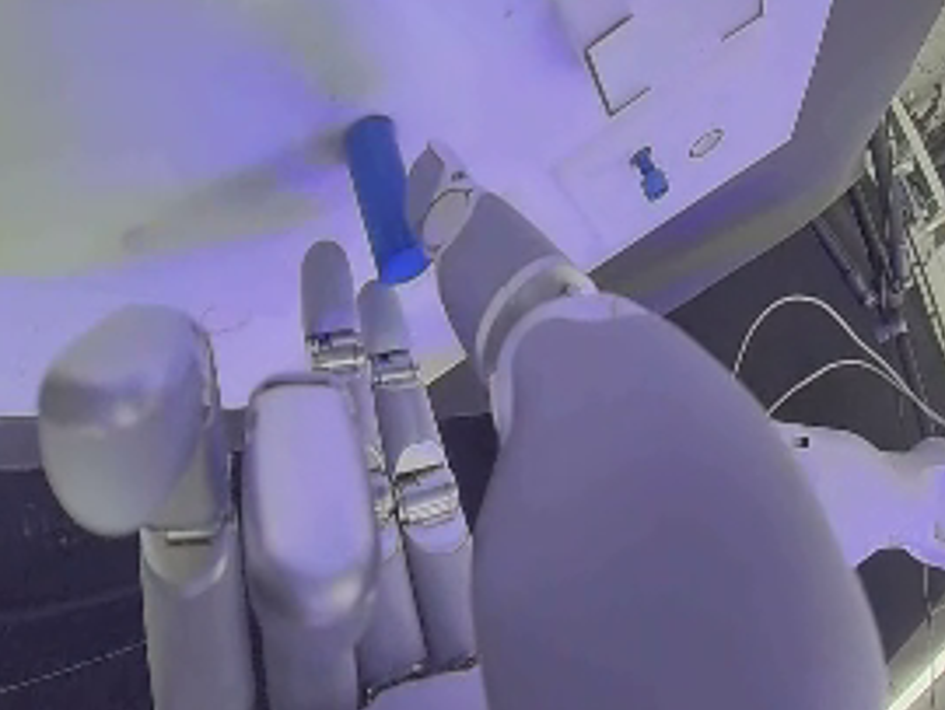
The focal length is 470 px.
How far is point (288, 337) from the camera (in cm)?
23.4
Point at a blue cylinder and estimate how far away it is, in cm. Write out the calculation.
Pixel: (372, 152)
Endpoints: (364, 117), (405, 280)
Size in the image = √((405 - 364)² + (280 - 117)²) = 168 px
Actual size ≈ 4.4 cm
Distance from the camera = focal length × actual size / size in the image = 470 × 4.4 / 168 = 12.3 cm
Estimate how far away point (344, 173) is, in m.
0.156
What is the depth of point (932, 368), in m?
1.046
